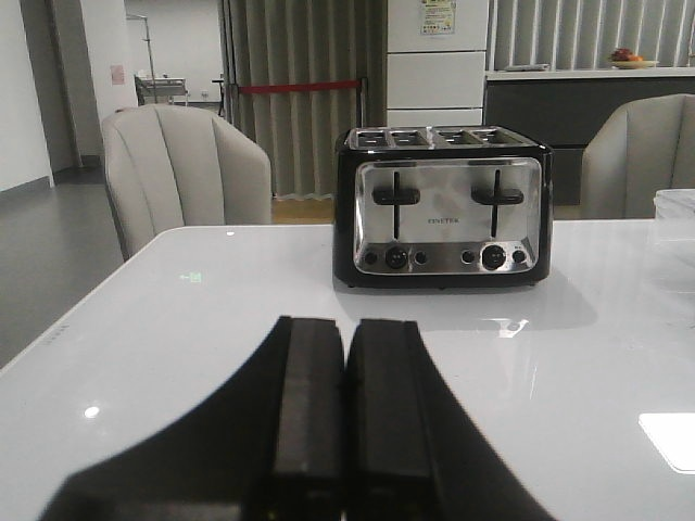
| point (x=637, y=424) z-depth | 38.8 centimetres |
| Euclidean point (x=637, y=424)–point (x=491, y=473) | 38.3 centimetres |
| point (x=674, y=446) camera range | 36.4 centimetres |
